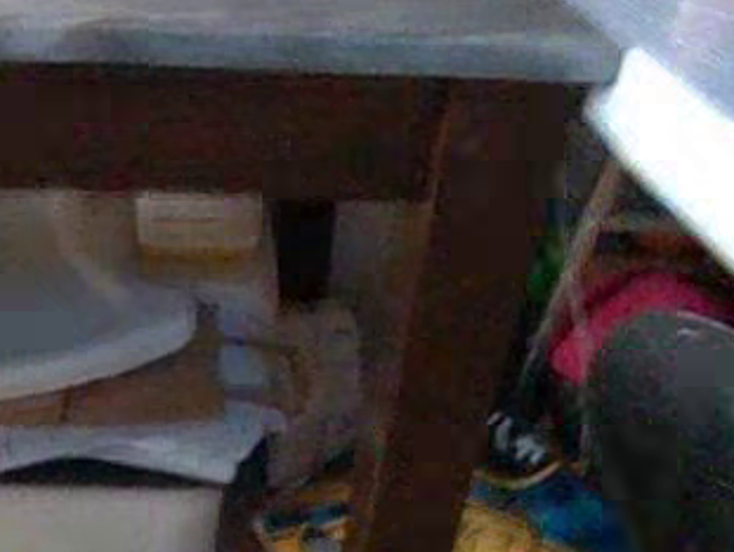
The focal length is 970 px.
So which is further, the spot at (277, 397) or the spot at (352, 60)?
The spot at (277, 397) is the more distant one.
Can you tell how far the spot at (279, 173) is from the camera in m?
It's 0.479 m away.
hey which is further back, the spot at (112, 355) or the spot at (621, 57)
My answer is the spot at (112, 355).
